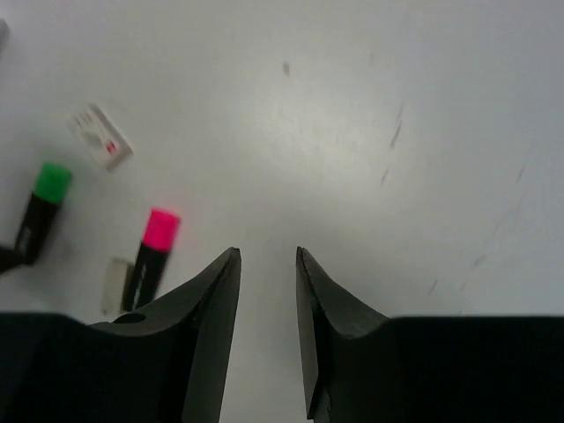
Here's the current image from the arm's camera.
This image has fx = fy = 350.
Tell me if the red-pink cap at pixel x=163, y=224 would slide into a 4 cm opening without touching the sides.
Yep.
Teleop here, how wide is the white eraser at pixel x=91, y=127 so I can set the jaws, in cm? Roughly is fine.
Looks like 3 cm.
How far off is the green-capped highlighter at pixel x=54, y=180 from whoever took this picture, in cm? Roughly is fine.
About 33 cm.
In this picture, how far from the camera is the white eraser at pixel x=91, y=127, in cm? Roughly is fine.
That's 31 cm.
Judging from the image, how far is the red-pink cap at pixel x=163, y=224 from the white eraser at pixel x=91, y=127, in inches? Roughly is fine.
They're about 4 in apart.
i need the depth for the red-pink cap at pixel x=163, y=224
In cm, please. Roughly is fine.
The depth is 31 cm.
